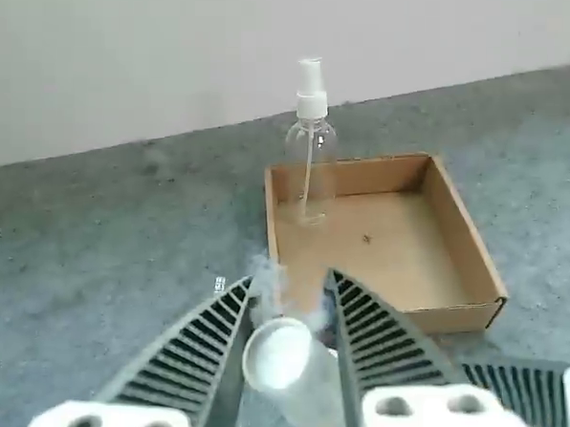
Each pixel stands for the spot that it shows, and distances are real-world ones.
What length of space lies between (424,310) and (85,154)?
1.218 ft

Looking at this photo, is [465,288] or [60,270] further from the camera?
[60,270]

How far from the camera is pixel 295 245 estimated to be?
0.36 meters

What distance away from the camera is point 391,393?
0.08m

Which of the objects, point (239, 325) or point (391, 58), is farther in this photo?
point (391, 58)

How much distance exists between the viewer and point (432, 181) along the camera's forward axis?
385 mm

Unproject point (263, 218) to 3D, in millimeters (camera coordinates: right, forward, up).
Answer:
(-19, 385, -4)

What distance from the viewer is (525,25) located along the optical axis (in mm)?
509

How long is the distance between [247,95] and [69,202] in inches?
8.39

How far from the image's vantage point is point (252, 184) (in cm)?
41.5

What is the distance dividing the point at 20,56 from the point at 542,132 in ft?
1.68

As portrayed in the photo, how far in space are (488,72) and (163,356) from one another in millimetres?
566

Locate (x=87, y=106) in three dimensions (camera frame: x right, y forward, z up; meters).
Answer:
(-0.202, 0.445, 0.109)

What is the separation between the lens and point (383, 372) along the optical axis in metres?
0.09

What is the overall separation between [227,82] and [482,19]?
11.70 inches

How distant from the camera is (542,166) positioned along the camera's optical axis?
41.2 centimetres

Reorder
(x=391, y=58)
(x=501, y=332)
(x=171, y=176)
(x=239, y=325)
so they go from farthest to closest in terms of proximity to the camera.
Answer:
(x=391, y=58) > (x=171, y=176) > (x=501, y=332) > (x=239, y=325)

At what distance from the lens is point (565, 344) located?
0.964 ft

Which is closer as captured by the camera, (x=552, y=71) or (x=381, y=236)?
(x=381, y=236)

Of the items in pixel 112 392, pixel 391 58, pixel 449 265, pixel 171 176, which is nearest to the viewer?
pixel 112 392

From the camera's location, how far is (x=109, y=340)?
31.3cm

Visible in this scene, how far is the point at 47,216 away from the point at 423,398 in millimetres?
406

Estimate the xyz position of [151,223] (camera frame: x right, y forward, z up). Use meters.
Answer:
(-0.120, 0.388, -0.009)
